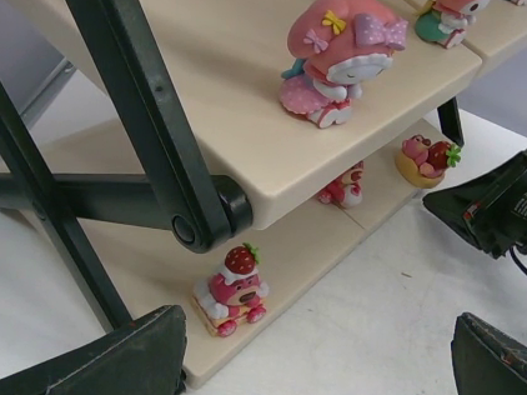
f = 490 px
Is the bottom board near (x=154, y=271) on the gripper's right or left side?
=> left
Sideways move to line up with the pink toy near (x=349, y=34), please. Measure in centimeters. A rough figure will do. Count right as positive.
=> +1
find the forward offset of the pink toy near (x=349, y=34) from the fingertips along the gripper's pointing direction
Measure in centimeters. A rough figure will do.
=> 10
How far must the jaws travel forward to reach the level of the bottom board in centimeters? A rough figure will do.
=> 15
